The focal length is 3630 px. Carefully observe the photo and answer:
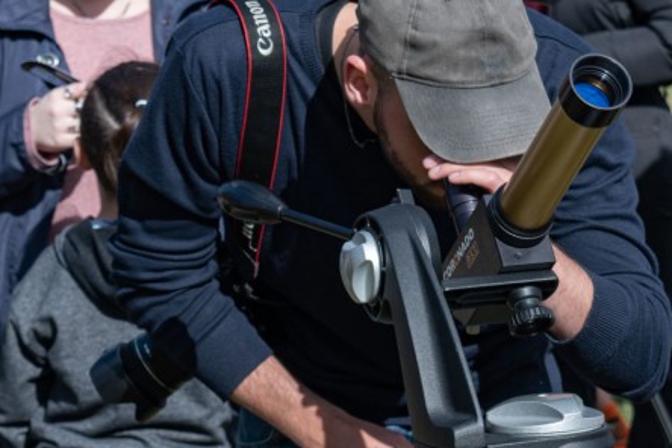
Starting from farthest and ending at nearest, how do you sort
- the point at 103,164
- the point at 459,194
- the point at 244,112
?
the point at 103,164
the point at 244,112
the point at 459,194

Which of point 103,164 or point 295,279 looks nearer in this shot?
point 295,279

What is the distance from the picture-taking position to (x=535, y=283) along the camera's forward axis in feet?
12.9

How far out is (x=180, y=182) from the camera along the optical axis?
5.07 meters

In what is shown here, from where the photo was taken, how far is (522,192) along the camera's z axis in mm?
3773

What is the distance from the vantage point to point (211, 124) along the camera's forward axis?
16.3ft

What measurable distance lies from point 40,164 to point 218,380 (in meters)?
2.07

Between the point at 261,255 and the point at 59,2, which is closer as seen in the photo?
the point at 261,255

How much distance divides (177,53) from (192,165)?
158 mm

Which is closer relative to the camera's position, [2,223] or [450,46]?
[450,46]

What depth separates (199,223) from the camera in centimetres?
515

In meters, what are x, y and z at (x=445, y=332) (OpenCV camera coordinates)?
(0.12, 0.12, 3.95)

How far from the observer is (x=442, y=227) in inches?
191

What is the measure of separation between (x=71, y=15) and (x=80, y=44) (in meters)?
0.13

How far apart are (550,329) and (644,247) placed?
826 millimetres

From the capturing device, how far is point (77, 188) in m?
7.51

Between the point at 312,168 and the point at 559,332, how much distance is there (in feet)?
1.99

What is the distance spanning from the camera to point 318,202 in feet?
16.4

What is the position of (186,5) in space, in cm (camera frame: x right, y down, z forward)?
(-32, -47, 781)

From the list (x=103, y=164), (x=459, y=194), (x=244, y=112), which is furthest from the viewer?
(x=103, y=164)

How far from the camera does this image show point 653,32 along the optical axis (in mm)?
10240

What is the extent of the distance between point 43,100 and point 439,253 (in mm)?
3064

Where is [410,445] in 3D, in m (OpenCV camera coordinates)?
(0.10, 0.30, 4.98)
